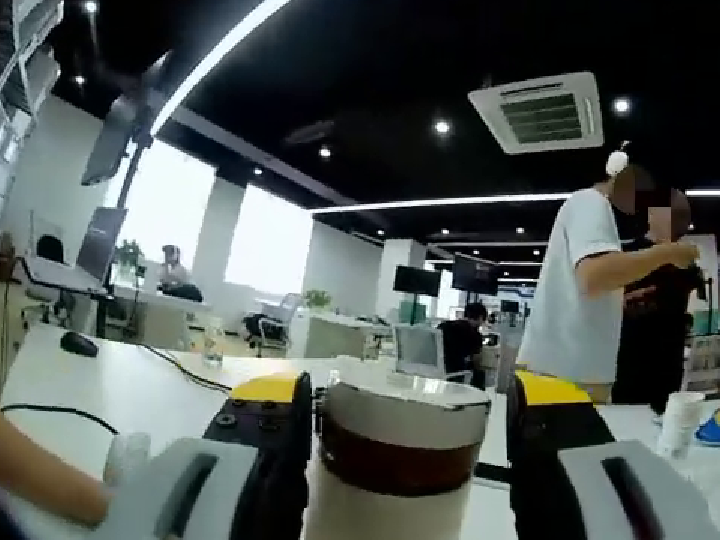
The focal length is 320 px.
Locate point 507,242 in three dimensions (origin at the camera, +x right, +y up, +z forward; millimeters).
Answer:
(2502, 442, 4954)

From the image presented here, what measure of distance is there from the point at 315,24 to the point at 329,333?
127.52 inches

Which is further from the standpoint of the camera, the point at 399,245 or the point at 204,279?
the point at 399,245

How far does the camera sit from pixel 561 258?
0.883 m

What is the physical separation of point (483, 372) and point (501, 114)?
6.859 feet

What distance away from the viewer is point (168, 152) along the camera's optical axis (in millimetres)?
3755

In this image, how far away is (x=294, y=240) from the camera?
211.91 inches

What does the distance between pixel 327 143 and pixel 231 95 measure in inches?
53.87

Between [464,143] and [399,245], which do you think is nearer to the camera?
[464,143]

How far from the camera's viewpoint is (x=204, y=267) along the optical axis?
168.14 inches

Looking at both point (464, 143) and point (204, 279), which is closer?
point (464, 143)

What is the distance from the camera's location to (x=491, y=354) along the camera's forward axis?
236.3 centimetres

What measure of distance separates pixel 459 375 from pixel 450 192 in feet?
9.910

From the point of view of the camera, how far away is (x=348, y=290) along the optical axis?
5936 millimetres

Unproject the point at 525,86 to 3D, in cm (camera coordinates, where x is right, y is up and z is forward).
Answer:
(113.8, 128.3, 172.0)

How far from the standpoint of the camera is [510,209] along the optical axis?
4409 millimetres

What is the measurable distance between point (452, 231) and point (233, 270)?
3.738 m

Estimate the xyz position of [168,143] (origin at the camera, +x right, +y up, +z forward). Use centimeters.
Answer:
(-287.9, 171.8, 374.9)

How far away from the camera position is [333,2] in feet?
5.536

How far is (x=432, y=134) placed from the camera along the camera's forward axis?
123.02 inches

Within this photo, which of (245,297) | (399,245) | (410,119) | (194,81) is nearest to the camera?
(194,81)

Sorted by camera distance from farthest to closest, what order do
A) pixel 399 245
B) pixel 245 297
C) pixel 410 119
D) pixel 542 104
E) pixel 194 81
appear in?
pixel 399 245 > pixel 245 297 > pixel 410 119 > pixel 194 81 > pixel 542 104

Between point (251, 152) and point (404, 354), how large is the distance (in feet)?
11.044
